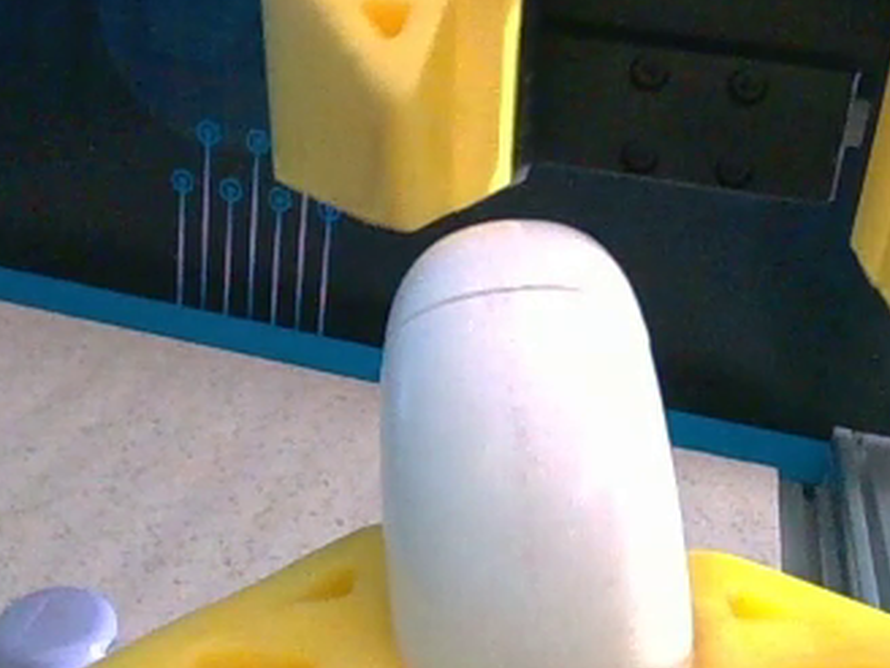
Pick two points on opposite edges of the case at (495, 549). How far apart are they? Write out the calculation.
Real span: about 1.9 cm
Endpoints: (387, 562), (683, 527)
Span in the image = sqrt((683 - 387)^2 + (562 - 527)^2) = 298 px
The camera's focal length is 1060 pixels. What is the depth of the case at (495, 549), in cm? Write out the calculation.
Depth = focal length * real span / span in the image = 1060 * 1.9 / 298 = 6.8 cm
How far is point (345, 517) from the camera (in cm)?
56.4
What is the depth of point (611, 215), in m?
0.70
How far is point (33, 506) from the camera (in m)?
0.54
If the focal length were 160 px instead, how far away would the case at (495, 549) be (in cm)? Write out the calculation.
Depth = focal length * real span / span in the image = 160 * 1.9 / 298 = 1.0 cm
